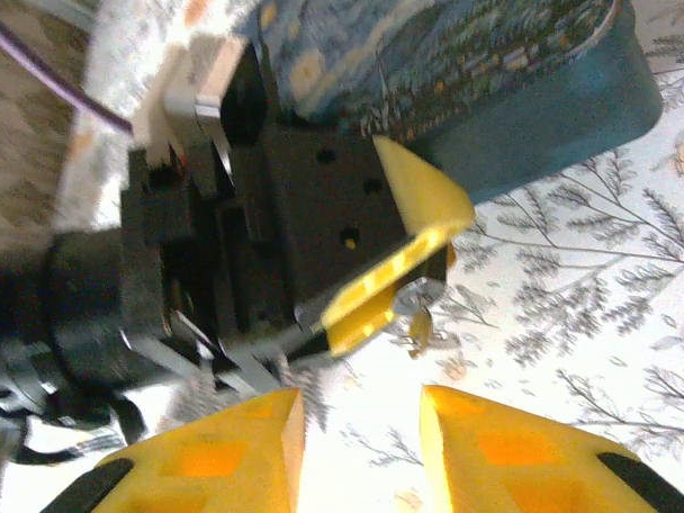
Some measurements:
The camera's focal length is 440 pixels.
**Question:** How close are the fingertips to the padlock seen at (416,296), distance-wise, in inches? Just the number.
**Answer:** 2.4

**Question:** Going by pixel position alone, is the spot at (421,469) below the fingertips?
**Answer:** yes

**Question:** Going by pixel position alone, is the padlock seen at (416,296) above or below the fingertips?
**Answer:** above

